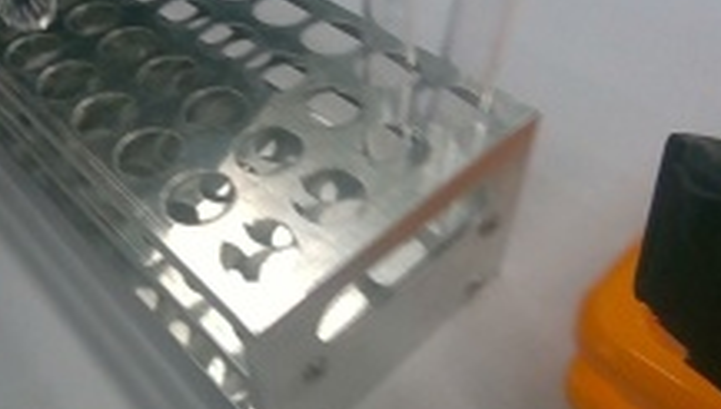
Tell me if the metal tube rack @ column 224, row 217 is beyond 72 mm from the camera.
yes
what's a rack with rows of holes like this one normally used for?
holding test tubes upright
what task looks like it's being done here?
it looks like someone is handling clear tubes in a rack, maybe putting one in or taking one out.
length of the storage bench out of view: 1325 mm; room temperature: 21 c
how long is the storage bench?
1325 mm
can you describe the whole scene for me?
a shiny metal rack with rows of round holes stretches across the left and middle of the view, with clear tube-like pieces standing near its far corner. off to the right there's a bright orange object with a black part on top. the surface behind them is pale and the picture is a bit blurry.
